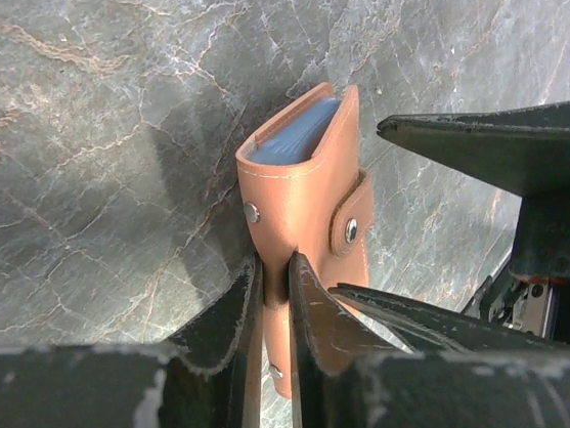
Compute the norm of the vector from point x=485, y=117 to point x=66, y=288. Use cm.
15.2 cm

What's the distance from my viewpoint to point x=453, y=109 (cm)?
26.8 cm

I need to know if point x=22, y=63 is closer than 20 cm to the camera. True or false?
true

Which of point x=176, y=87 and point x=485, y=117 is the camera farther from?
point x=485, y=117

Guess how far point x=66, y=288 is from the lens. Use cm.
12.8 cm

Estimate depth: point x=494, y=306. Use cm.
40.2 cm

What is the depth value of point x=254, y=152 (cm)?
13.4 cm

